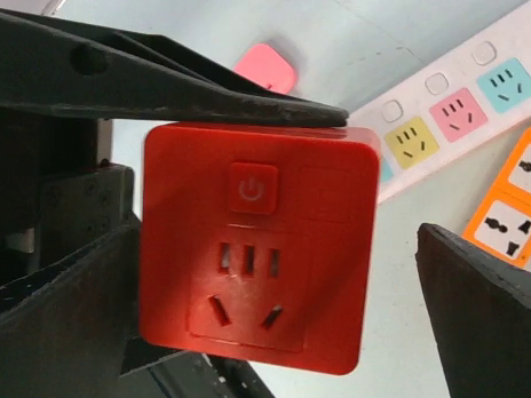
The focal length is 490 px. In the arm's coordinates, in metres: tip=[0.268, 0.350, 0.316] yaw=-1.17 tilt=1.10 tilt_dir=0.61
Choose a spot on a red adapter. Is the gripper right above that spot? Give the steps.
Red adapter: pixel (260, 192)
Spot straight below the gripper: (277, 234)
Offset right in the picture ≈ 0.011 m, after correcting for the viewing angle (in raw pixels, the point is left of the landing spot)
Offset up in the picture ≈ 0.007 m
Picture right, in the arm's axes = (cos(yaw), sin(yaw)) = (cos(-1.17), sin(-1.17)) = (0.390, -0.921)
Picture up, in the arm's axes = (-sin(yaw), cos(yaw)) = (0.921, 0.390)
Move = offset right × picture right + offset up × picture up = 0.011 × (0.390, -0.921) + 0.007 × (0.921, 0.390) = (0.011, -0.007) m
Goal = tip + move = (0.268, 0.350) + (0.011, -0.007) = (0.279, 0.343) m
Distance to move = √(0.011² + (-0.007)²) = 0.013 m
Lined up (within 0.02 m)? 0.013 < 0.02, so yes
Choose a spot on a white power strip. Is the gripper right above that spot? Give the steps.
White power strip: pixel (526, 62)
Spot straight below the gripper: (277, 234)
Offset right in the picture ≈ 0.098 m
Offset up in the picture ≈ 0.143 m
Picture right, in the arm's axes = (cos(yaw), sin(yaw)) = (cos(-1.17), sin(-1.17)) = (0.390, -0.921)
Picture up, in the arm's axes = (-sin(yaw), cos(yaw)) = (0.921, 0.390)
Move = offset right × picture right + offset up × picture up = 0.098 × (0.390, -0.921) + 0.143 × (0.921, 0.390) = (0.170, -0.034) m
Goal = tip + move = (0.268, 0.350) + (0.170, -0.034) = (0.438, 0.316) m
Distance to move = √(0.170² + (-0.034)²) = 0.173 m
Lined up (within 0.02 m)? 0.173 ≥ 0.02, so no
